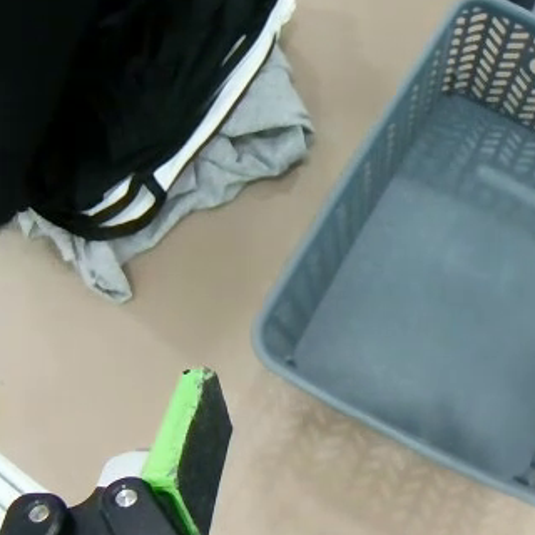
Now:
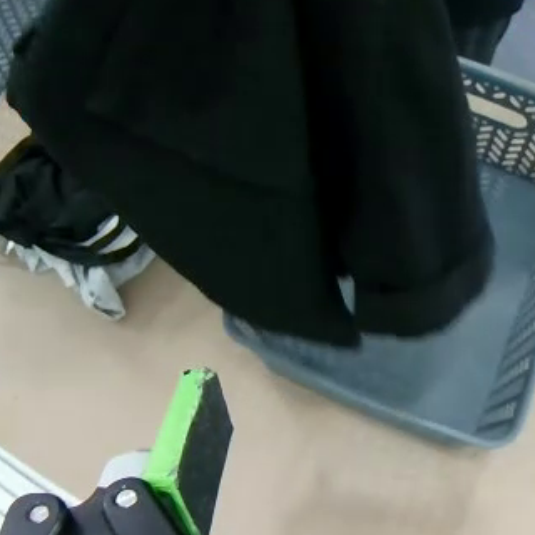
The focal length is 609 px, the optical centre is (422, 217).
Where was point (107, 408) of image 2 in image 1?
[106, 407]
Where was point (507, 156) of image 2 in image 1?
out of view
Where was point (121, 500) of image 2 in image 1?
on the gripper
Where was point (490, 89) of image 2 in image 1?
out of view
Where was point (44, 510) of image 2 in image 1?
on the gripper
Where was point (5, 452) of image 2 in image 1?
out of view
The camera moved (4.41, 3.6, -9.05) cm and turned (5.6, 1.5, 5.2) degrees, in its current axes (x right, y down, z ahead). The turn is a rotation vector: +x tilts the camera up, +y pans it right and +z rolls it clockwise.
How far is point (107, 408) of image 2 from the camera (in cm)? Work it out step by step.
Match in image 1: (106, 407)
Lens distortion: too large to triangulate
Depth ~ 47.4 cm
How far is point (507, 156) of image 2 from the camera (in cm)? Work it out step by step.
Match in image 1: out of view, so can't triangulate
Depth ~ 60.9 cm
